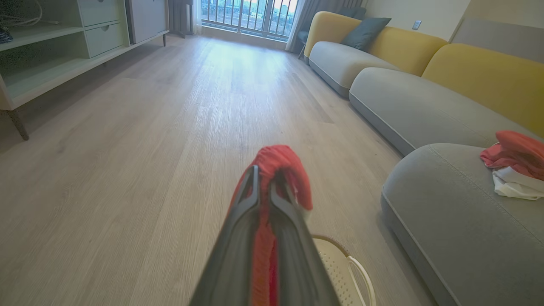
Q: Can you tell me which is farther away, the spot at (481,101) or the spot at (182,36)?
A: spot at (182,36)
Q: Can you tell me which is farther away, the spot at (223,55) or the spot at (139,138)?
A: spot at (223,55)
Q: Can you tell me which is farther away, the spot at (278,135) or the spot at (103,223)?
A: spot at (278,135)
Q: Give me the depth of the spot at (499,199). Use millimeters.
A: 433
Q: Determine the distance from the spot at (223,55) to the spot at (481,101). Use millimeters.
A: 2408
